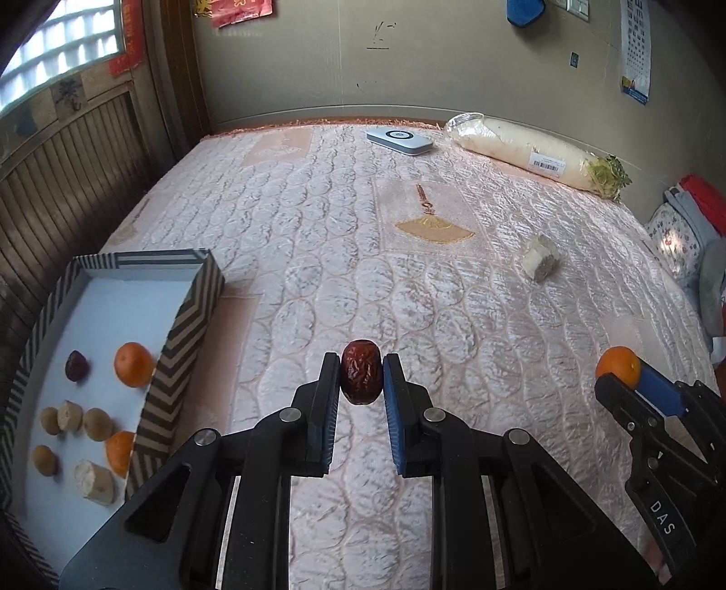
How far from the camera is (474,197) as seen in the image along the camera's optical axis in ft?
0.953

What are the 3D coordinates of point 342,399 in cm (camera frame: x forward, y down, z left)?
(15.5, 6.0, 0.9)

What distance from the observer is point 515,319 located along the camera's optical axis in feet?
0.610

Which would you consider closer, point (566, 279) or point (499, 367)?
point (499, 367)

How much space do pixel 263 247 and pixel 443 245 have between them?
0.159 metres

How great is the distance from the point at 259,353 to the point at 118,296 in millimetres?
178

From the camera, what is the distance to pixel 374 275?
0.212 meters

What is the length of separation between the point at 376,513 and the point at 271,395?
3.58 inches

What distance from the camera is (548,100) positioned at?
1.637 feet

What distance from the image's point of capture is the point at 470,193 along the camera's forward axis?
0.296 metres

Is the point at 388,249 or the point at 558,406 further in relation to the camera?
the point at 388,249

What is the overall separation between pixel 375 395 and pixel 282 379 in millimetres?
73

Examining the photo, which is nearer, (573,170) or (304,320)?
(304,320)

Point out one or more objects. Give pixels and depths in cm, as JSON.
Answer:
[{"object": "striped box", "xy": [181, 327], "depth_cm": 14.8}, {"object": "wrapped white radish", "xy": [527, 150], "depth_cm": 31.2}, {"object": "dark red jujube", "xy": [361, 378], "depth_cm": 11.1}]

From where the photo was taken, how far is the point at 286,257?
8.85 inches

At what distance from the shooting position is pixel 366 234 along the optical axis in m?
0.243

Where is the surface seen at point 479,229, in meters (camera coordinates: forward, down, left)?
(0.252, -0.067, -0.119)

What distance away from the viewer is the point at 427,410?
3.15 inches
